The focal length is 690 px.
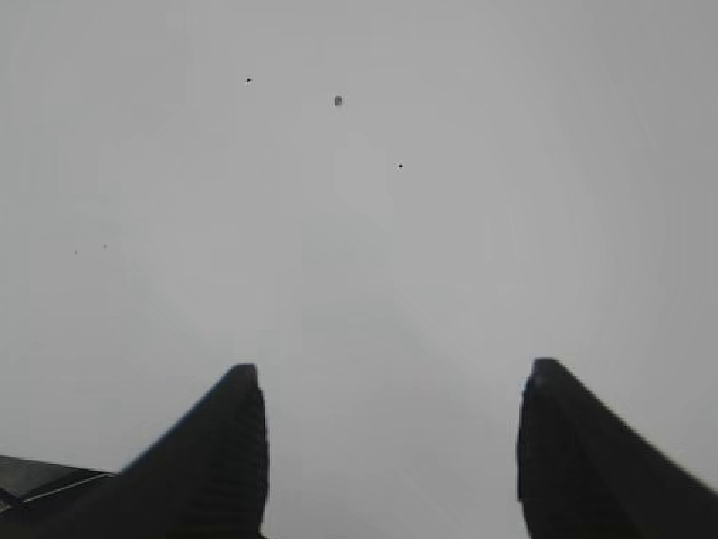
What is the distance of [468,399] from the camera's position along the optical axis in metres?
0.389

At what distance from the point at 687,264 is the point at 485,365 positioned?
13.2 cm

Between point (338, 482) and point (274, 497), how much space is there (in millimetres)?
35

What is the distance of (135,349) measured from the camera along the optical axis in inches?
16.12

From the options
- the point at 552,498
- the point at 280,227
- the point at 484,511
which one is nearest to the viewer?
the point at 552,498

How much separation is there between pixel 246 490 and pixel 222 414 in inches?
0.59

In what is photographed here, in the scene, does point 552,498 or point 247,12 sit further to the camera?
point 247,12

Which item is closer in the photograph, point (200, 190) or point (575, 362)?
point (575, 362)

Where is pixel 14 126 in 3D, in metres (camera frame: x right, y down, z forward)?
(-0.213, -0.089, 0.445)

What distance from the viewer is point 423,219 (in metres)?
0.414

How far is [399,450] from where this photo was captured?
386mm

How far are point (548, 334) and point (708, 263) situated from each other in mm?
103

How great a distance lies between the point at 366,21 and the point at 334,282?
0.567ft

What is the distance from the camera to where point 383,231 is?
1.358ft

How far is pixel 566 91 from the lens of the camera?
1.394ft

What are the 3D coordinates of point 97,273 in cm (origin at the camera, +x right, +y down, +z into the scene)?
(-15.3, 0.2, 42.1)

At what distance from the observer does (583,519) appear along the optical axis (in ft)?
0.287

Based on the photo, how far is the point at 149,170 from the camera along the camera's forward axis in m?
0.433

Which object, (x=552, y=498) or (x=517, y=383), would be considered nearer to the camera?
(x=552, y=498)

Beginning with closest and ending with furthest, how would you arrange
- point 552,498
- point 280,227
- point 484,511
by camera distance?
point 552,498 → point 484,511 → point 280,227

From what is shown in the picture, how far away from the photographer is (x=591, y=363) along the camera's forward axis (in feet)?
1.273

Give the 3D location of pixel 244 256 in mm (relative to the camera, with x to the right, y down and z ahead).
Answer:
(-68, -8, 417)

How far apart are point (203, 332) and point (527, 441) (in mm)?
318
